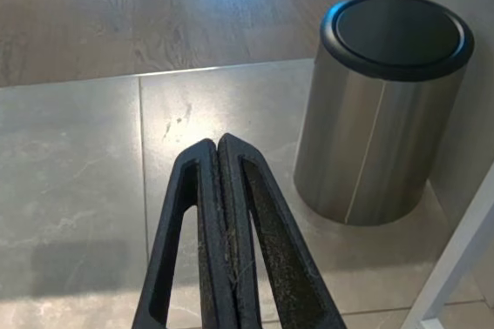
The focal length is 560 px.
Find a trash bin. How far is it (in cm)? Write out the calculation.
Pixel: (397, 40)
Edges: (311, 85), (441, 131)
Span in the image = sqrt((441 - 311)**2 + (131 - 85)**2) = 138 px
Real span ~ 19.2 cm
Distance from the camera = focal length * real span / span in the image = 560 * 19.2 / 138 = 77.9 cm
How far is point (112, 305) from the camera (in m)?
0.838
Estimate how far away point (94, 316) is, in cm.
82.7
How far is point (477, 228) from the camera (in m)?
0.485
